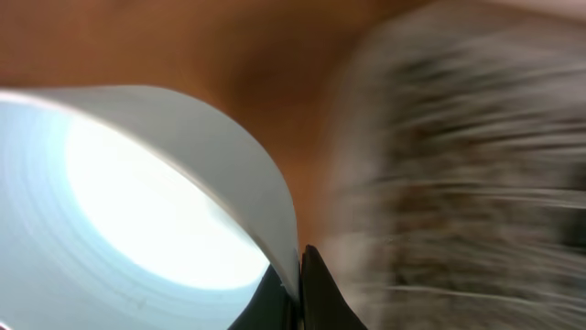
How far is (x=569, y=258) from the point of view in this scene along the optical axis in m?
0.27

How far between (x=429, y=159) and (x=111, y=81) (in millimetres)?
290

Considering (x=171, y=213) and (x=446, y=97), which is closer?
(x=171, y=213)

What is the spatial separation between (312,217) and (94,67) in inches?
9.10

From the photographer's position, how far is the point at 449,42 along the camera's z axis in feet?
0.88

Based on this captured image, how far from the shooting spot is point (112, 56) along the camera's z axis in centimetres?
25.5

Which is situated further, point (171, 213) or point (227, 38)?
point (227, 38)

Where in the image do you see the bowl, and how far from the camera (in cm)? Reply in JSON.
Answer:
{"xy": [137, 202], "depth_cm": 14.1}

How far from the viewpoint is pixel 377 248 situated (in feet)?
0.89

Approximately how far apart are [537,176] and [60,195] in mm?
359

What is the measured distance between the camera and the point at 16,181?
0.12 m

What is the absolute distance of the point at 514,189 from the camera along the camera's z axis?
0.27 metres

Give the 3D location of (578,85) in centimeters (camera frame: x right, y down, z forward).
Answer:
(25.9, -7.0, 26.6)

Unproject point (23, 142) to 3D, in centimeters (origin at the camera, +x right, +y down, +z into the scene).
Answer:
(-10.4, -0.8, 11.5)

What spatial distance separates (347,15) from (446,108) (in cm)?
12.2

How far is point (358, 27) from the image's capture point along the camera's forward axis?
266 mm

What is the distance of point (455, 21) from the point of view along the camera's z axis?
0.27 m
